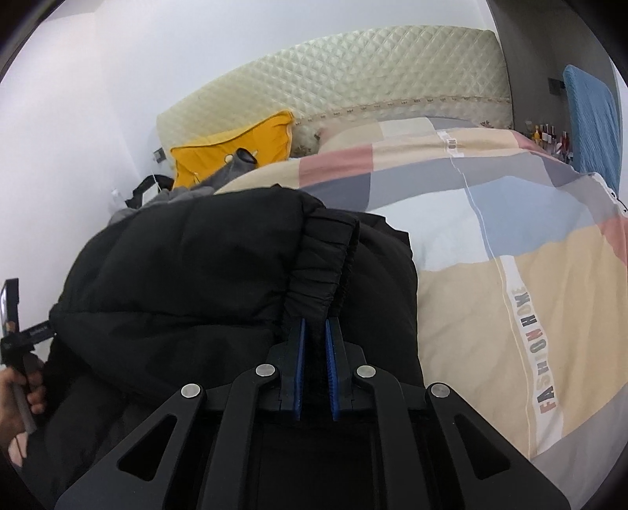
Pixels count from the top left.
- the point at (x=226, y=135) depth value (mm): 892
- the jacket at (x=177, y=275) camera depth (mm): 122
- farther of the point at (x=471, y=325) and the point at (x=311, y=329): point at (x=471, y=325)
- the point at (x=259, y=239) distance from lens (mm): 119
